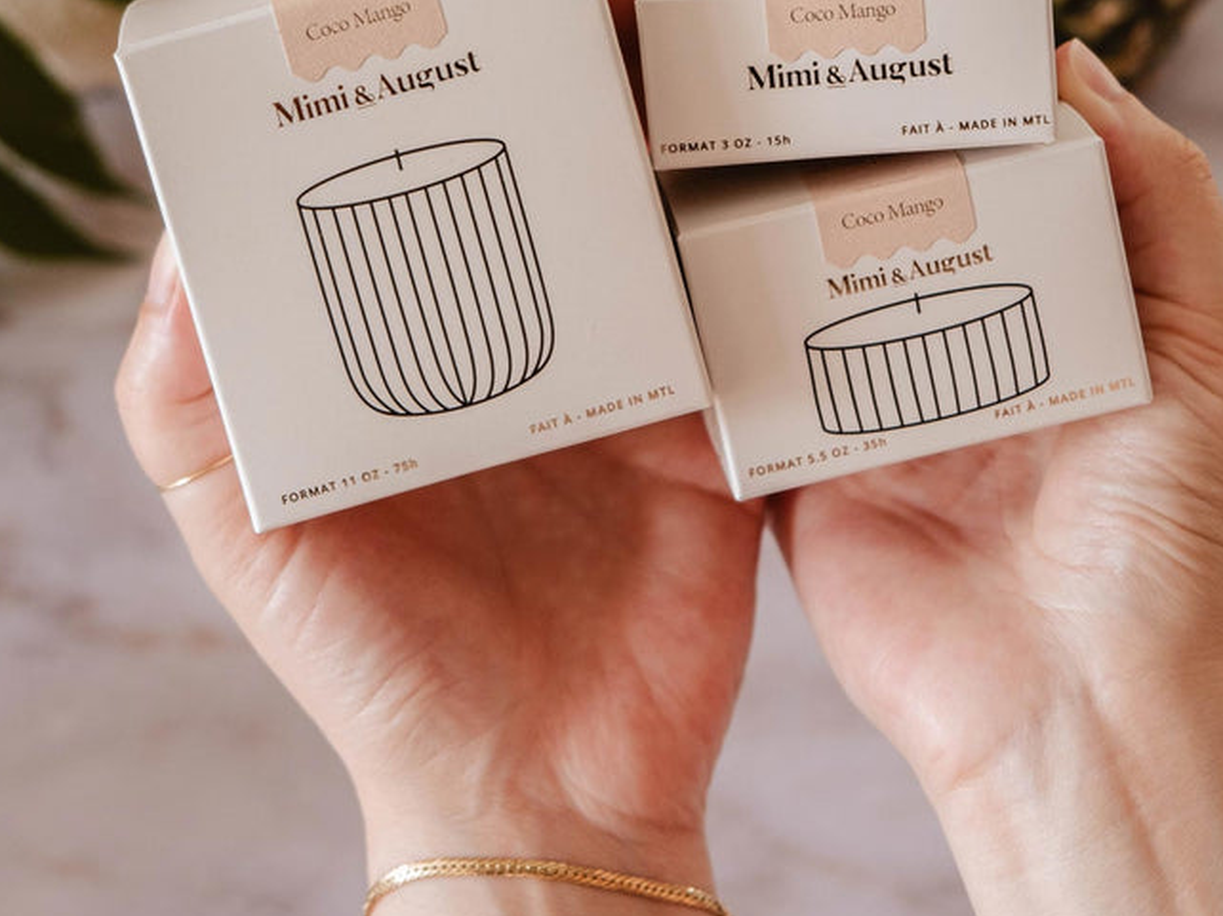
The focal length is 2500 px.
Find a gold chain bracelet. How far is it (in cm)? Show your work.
Pixel: (549, 873)
Endpoints: (374, 880), (726, 909)
Apparent span = sqrt((726 - 374)**2 + (909 - 880)**2) = 353 px
Real span ~ 6.0 cm
Depth = focal length * real span / apparent span = 2500 * 6.0 / 353 = 42.5 cm
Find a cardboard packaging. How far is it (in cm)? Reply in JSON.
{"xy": [410, 208], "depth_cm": 38.4}
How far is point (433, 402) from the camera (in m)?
0.39
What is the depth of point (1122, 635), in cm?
41.1
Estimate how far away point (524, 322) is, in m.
0.39
